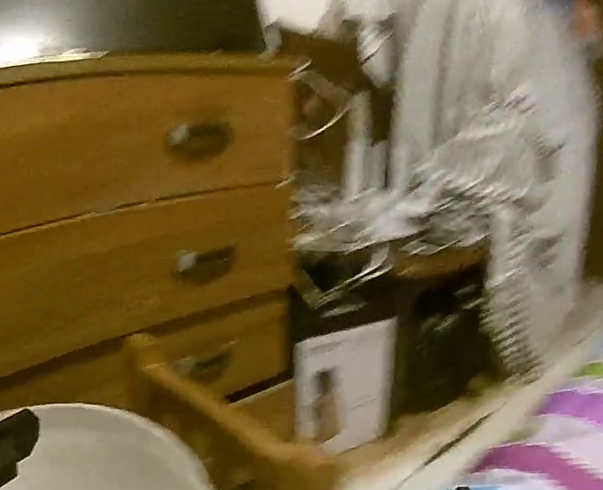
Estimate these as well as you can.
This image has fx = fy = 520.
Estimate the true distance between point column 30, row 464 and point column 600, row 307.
Around 228.5 cm
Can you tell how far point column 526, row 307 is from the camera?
Around 131.7 cm
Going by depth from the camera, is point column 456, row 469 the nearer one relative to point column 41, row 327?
No
